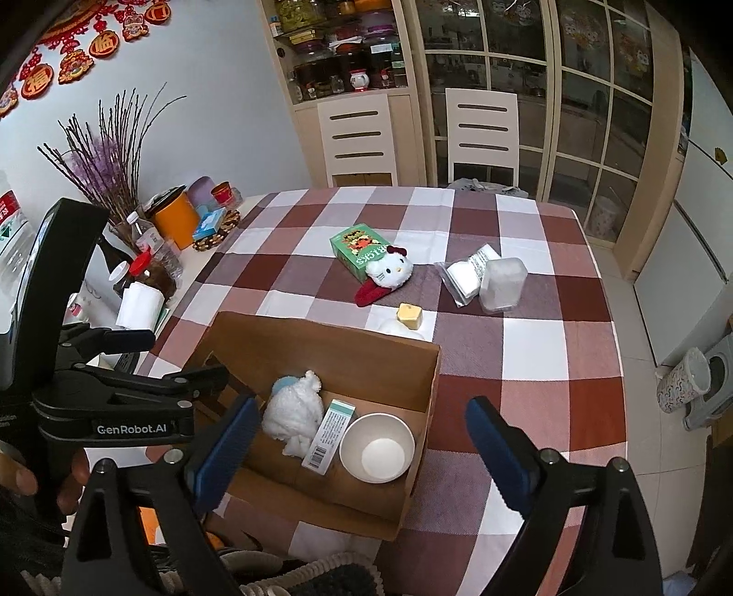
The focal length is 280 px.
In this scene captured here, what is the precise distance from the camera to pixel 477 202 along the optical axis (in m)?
0.551

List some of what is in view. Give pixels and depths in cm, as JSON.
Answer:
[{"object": "cardboard box", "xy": [320, 339], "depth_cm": 25.0}, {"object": "green carton", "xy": [359, 250], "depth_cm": 43.9}]

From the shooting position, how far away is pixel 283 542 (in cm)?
24.2

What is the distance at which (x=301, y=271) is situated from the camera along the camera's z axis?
49.6 centimetres

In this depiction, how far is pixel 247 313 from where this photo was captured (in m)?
0.457

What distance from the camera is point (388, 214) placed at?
1.856 ft

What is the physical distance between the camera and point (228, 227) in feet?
2.159

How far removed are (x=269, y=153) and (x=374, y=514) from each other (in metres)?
1.334

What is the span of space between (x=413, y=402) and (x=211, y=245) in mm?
620

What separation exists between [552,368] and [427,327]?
184mm

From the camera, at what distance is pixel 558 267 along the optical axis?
390mm

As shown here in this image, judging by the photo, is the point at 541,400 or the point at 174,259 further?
the point at 174,259

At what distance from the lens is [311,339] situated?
10.03 inches

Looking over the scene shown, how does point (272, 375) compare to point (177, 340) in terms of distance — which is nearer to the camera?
point (272, 375)

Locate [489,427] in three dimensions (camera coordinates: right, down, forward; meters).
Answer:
(0.047, 0.042, 0.090)

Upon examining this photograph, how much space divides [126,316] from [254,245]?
1.132 ft

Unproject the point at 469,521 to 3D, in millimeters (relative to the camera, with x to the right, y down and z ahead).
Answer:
(113, 215, 216)

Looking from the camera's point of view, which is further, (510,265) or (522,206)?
(522,206)
